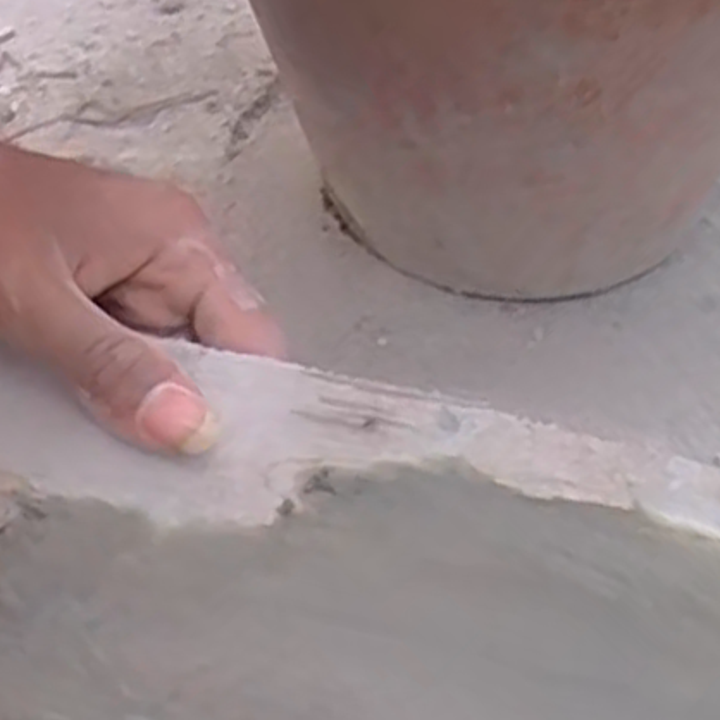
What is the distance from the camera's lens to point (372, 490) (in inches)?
11.75

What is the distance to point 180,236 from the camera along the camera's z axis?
0.318 m

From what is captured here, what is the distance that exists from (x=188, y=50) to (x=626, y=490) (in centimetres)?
42.2

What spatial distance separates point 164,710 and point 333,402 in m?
0.084

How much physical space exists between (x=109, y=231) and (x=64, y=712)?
0.390 feet

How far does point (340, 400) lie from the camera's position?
1.012 ft

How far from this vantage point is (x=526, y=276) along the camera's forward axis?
503 millimetres

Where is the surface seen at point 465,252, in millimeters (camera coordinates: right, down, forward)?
(45, -46, 494)

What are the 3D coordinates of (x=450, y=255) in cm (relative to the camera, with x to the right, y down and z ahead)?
(3.9, -4.5, 49.8)

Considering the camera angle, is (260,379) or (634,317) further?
(634,317)

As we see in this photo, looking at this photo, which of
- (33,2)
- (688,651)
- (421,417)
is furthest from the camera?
(33,2)

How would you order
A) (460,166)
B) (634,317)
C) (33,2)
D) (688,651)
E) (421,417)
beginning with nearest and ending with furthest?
(688,651) → (421,417) → (460,166) → (634,317) → (33,2)

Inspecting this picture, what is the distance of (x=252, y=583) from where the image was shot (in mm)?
291

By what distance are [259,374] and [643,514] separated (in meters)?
0.106

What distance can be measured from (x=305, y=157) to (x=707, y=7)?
25.5 centimetres

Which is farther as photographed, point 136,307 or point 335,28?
point 335,28

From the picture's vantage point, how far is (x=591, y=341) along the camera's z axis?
1.650 feet

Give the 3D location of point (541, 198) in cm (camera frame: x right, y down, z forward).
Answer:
(7.2, -6.3, 45.6)

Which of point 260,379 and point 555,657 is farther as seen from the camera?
point 260,379

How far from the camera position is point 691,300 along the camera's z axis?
51.7cm

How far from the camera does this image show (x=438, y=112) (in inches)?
16.89

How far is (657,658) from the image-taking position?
277 mm

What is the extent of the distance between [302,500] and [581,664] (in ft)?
0.257
